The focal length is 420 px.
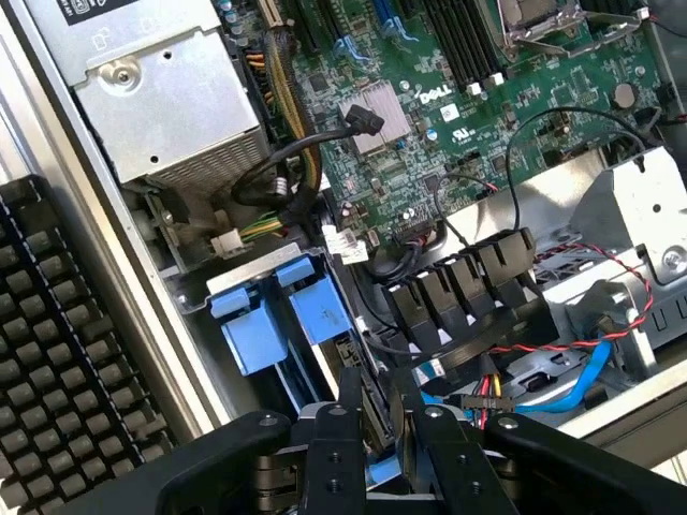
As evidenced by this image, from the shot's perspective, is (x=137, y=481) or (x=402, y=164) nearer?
(x=137, y=481)

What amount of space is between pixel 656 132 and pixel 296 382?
362mm

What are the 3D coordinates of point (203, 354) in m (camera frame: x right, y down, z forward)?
(-0.066, 0.044, 0.198)

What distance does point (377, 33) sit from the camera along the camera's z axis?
1.074 feet

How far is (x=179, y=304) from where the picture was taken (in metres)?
0.181

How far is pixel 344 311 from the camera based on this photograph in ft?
0.646

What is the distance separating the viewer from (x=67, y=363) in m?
0.302

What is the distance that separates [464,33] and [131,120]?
274 millimetres

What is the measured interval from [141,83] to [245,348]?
12.0cm

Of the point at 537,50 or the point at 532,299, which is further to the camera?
the point at 537,50

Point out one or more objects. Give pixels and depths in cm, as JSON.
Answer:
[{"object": "silver box-shaped power supply", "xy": [172, 102], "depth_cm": 17.3}, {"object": "green circuit board", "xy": [451, 129], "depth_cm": 34.0}]

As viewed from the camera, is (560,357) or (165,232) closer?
(165,232)

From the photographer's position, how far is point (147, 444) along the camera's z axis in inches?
12.29

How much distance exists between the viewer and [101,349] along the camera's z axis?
11.84 inches

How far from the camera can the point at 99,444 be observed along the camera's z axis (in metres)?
0.304

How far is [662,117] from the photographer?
1.110ft

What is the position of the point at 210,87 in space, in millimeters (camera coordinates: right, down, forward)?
(-55, -73, 174)

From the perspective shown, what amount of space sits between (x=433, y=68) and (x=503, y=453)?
1.018ft
